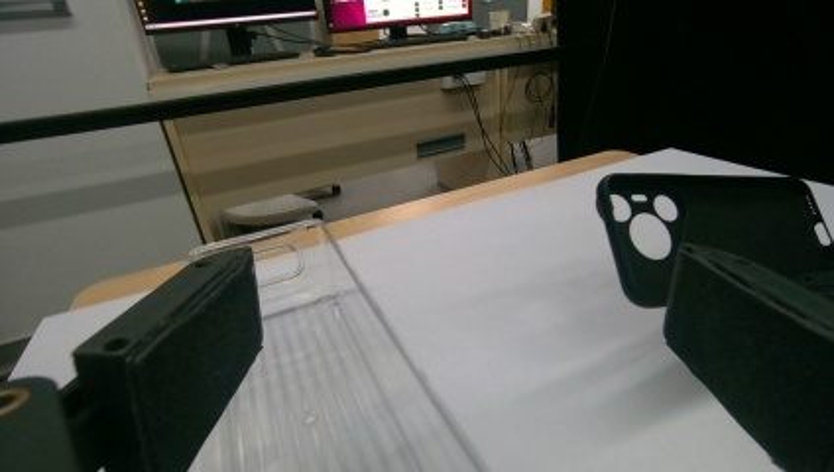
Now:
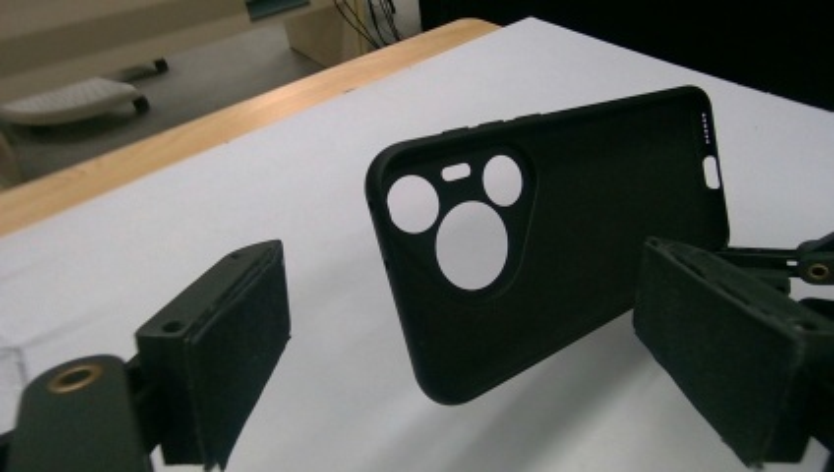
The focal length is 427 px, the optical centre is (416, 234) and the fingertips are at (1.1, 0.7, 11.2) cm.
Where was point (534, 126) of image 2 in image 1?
[683, 181]
